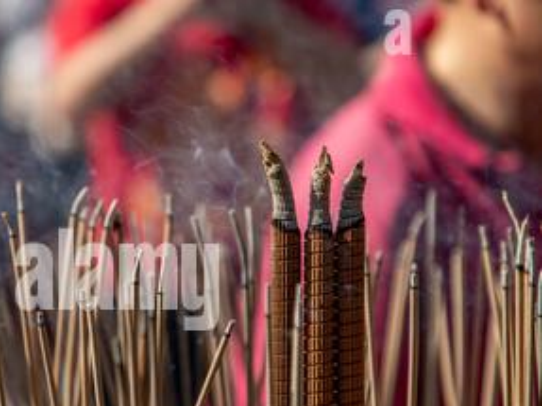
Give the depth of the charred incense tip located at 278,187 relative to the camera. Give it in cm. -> Around 114cm
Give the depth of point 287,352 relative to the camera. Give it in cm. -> Around 117cm
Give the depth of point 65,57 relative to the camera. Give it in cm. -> Around 156cm
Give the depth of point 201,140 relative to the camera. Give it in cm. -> Around 140cm
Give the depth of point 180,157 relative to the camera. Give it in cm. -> Around 139cm
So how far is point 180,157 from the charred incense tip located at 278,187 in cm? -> Around 24cm
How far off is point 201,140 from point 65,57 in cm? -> Around 18cm
